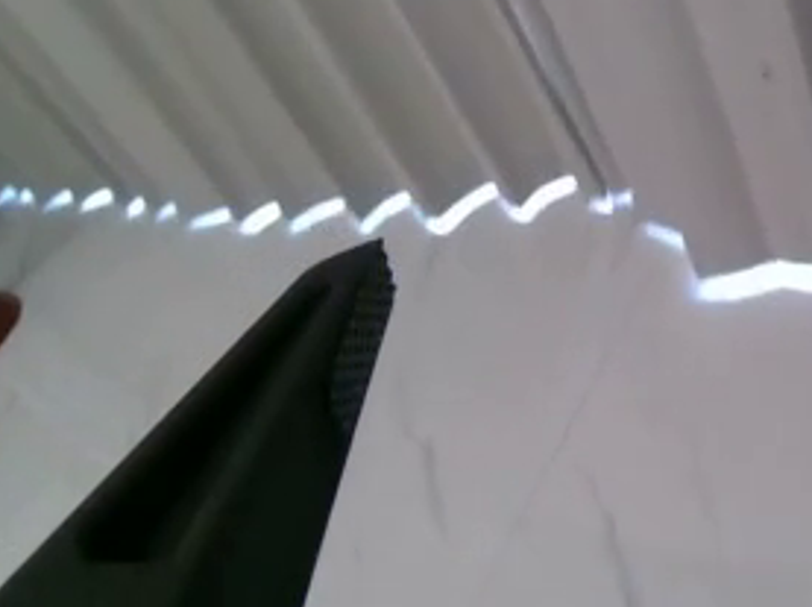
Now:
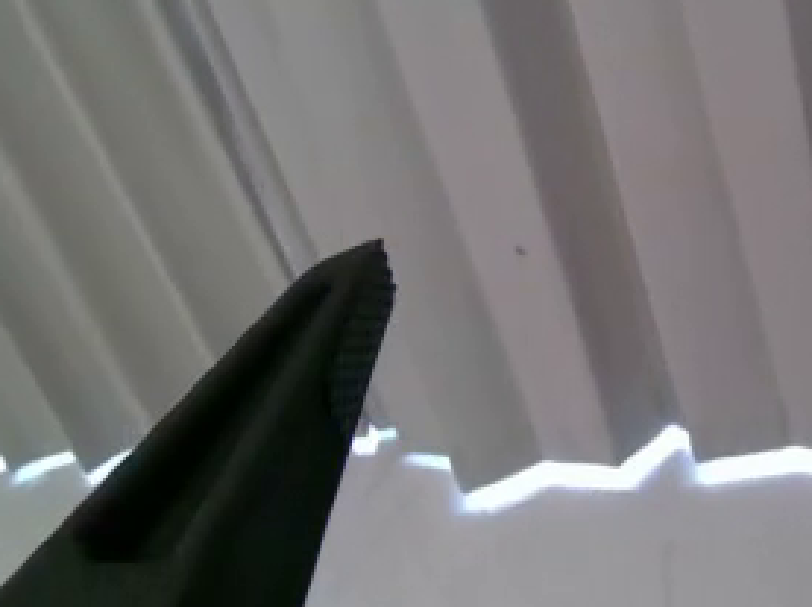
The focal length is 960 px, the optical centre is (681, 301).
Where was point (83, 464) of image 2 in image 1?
[354, 212]
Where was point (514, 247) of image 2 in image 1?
[768, 64]
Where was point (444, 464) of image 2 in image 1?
[678, 243]
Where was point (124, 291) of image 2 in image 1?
[374, 75]
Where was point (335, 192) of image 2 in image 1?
out of view
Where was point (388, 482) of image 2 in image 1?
[629, 254]
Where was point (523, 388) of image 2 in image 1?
[765, 191]
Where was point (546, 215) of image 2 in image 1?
[804, 34]
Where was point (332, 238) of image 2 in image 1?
[581, 44]
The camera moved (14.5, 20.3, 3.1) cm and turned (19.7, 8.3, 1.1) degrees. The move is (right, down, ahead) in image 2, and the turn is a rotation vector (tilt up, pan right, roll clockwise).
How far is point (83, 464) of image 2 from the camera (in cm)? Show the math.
Match in image 1: (354, 212)
Lens distortion: too large to triangulate
Depth by eye: about 176.6 cm
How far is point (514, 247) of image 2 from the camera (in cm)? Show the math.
Match in image 1: (768, 64)
Lens distortion: small
With the camera's turn undone = (768, 64) rotated by (-19.7, -8.3, -1.1) degrees = (626, 400)
Disparity in y = 400 - 247 = 153 px
Pixels from centre = 400 - 301 = 99 px
Depth = (focal length * move down - pixels from centre * move ahead) / disparity = (960 * 20.3 - 99 * 3.1) / 153 = (19488 - 306.9) / 153 = 19181.1 / 153 = 125.4 cm
